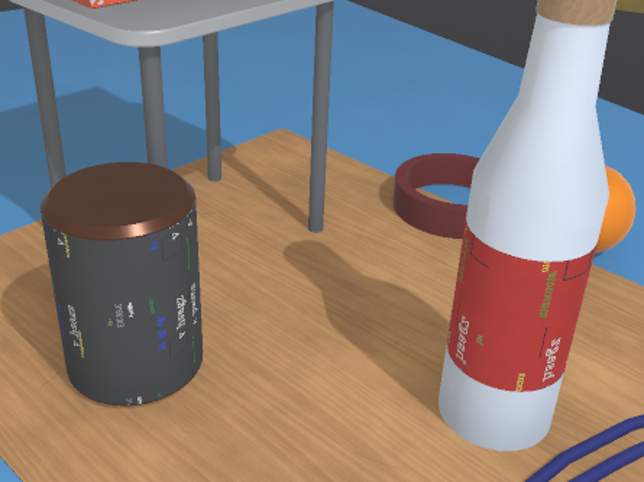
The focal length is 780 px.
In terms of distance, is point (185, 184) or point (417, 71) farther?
point (417, 71)

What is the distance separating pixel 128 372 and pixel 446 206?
264 millimetres

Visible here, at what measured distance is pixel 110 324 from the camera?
382 millimetres

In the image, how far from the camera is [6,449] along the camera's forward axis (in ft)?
1.274

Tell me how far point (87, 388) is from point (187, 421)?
0.055 meters

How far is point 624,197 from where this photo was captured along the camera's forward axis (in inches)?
20.71

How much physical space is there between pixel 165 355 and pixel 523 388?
17.8 centimetres

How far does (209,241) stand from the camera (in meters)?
0.555

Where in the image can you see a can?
(125,280)

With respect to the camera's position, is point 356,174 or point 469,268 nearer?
point 469,268

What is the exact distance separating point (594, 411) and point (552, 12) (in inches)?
8.94

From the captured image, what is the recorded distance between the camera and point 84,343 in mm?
393

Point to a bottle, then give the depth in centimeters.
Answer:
[533,225], 33.0 centimeters

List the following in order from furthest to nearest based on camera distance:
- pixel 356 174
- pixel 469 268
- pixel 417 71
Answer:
pixel 417 71 → pixel 356 174 → pixel 469 268

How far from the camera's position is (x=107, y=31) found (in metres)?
0.387

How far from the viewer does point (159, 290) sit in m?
0.381

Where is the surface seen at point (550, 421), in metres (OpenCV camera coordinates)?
(0.118, 0.094, 0.409)

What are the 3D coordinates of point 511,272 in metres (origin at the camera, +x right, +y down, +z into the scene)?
(0.083, 0.014, 0.345)

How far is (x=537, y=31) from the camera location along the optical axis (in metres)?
0.312
